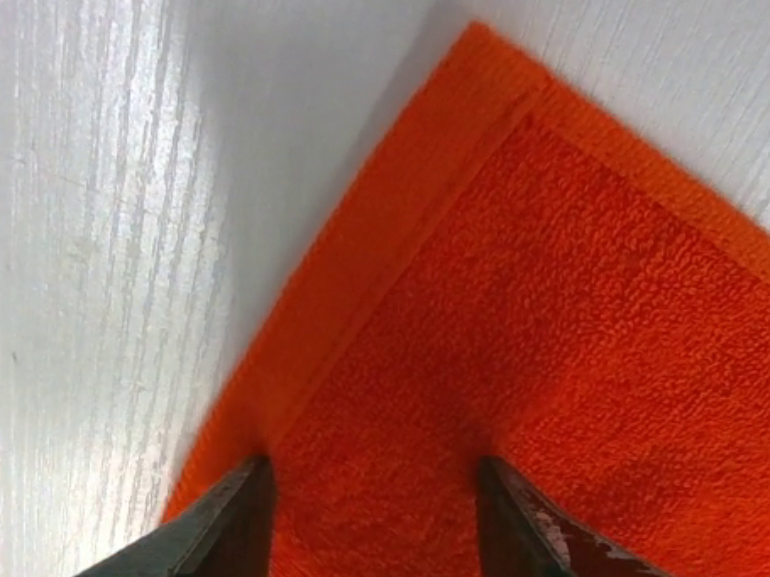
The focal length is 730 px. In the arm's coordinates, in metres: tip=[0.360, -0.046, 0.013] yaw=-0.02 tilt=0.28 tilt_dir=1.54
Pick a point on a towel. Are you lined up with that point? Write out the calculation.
Towel: at (601, 357)
Where the gripper would land: (372, 467)
Offset right in the image ≈ 0.041 m
Offset up in the image ≈ 0.028 m
Image right, in the arm's axes = (cos(yaw), sin(yaw)) = (cos(-0.02), sin(-0.02)) = (1.000, -0.020)
Image up, in the arm's axes = (-sin(yaw), cos(yaw)) = (0.020, 1.000)
Move = offset right * image right + offset up * image up = 0.041 * (1.000, -0.020) + 0.028 * (0.020, 1.000) = (0.042, 0.027) m
Target = tip + move = (0.360, -0.046) + (0.042, 0.027) = (0.402, -0.019) m
Length of the move = sqrt(0.042^2 + 0.027^2) = 0.050 m
Lined up (within 0.02 m)? 0.050 >= 0.02, so no
